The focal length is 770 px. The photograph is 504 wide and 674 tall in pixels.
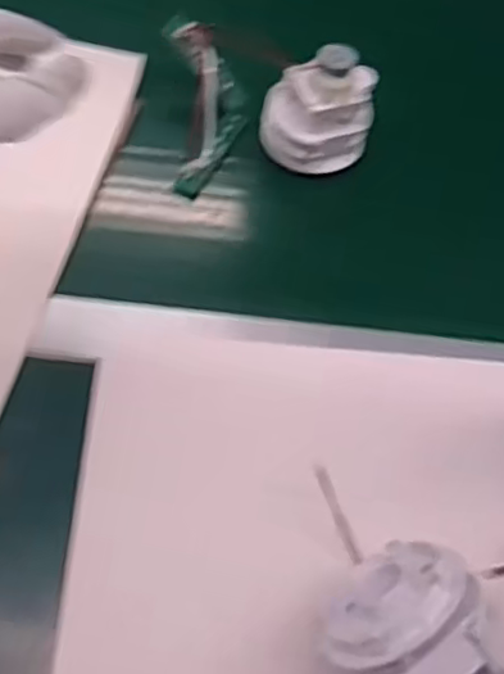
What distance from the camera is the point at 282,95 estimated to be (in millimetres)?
523

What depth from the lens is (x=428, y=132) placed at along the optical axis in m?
1.018

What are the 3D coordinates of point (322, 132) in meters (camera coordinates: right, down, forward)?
(0.048, -0.141, 0.519)

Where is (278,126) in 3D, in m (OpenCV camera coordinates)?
(0.019, -0.148, 0.528)

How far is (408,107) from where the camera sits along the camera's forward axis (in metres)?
1.028

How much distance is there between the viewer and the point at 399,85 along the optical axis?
1.027 metres

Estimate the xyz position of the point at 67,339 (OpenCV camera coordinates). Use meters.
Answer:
(-0.111, 0.000, 0.460)

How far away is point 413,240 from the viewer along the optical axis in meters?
1.050

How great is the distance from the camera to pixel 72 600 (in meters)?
0.387

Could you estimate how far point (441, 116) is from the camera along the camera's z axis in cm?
100.4

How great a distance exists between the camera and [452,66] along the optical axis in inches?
38.57

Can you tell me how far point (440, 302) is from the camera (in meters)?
1.032
